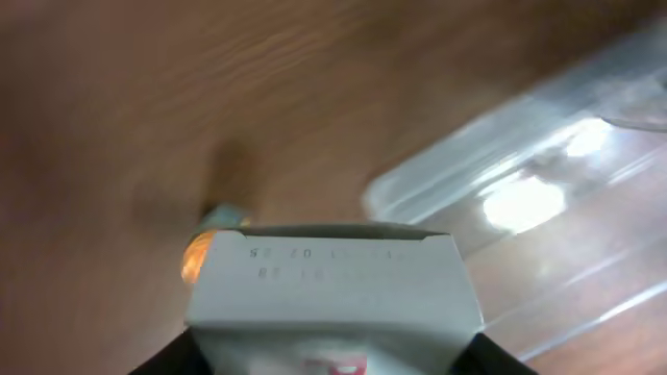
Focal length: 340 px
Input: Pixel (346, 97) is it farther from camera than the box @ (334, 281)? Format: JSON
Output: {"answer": true}
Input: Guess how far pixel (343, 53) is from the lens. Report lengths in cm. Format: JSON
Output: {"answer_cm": 24.6}
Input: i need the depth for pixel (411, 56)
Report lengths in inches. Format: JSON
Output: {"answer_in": 9.9}
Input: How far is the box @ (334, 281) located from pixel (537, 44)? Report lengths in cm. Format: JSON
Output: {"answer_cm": 27.9}
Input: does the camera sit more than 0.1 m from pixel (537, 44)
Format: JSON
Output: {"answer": true}
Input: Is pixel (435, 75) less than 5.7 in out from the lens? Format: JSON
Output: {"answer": false}
